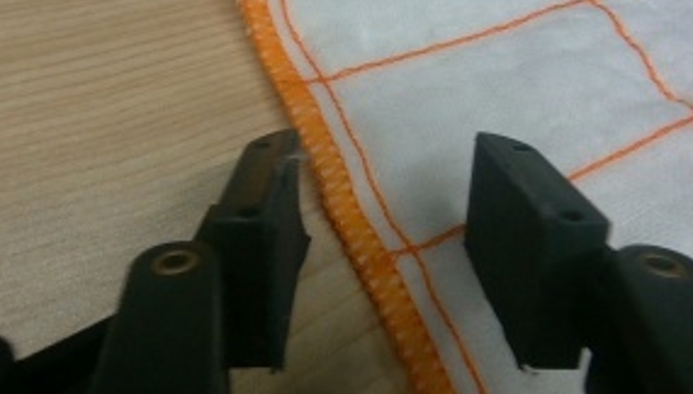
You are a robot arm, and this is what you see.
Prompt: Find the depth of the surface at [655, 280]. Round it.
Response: roughly 7 centimetres

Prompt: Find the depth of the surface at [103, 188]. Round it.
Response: roughly 11 centimetres

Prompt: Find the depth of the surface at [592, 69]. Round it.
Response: roughly 14 centimetres

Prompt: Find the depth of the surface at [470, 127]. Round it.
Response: roughly 13 centimetres

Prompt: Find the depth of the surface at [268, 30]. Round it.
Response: roughly 13 centimetres

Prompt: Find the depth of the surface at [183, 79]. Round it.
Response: roughly 12 centimetres

